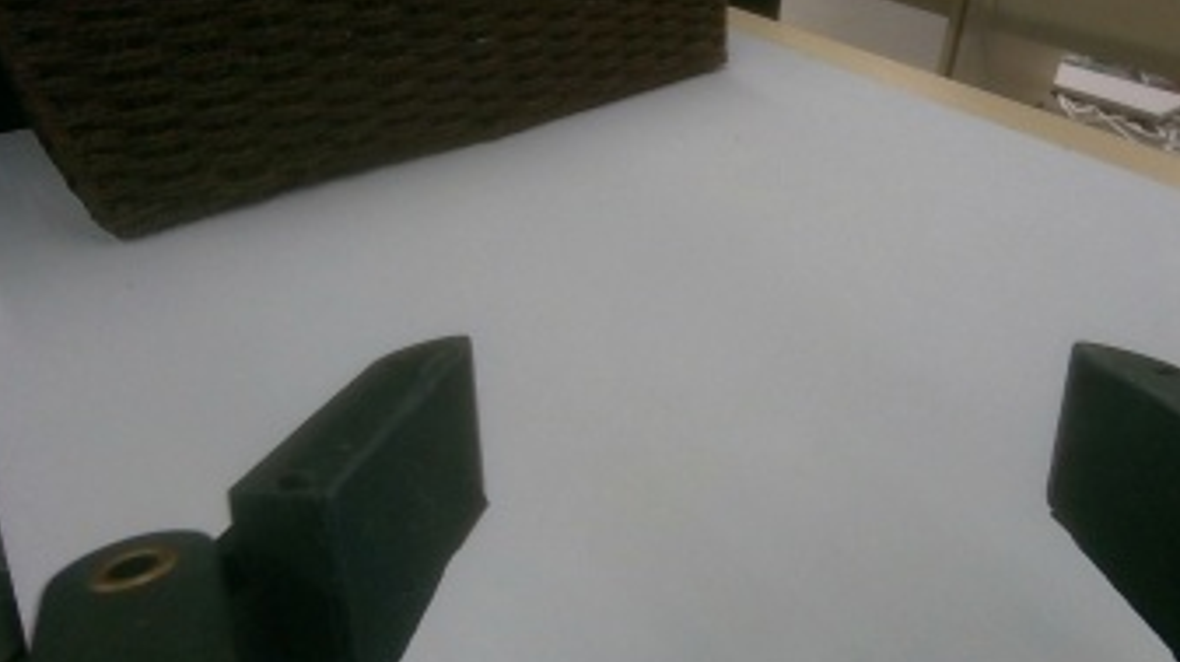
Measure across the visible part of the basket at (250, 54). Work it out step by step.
Real size ≈ 35.1 cm
Edges: (12, 71), (702, 71)
Size in pixels = 702 - 12 = 690 px
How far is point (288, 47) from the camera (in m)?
0.342
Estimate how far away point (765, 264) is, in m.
0.338
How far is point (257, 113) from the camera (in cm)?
34.5
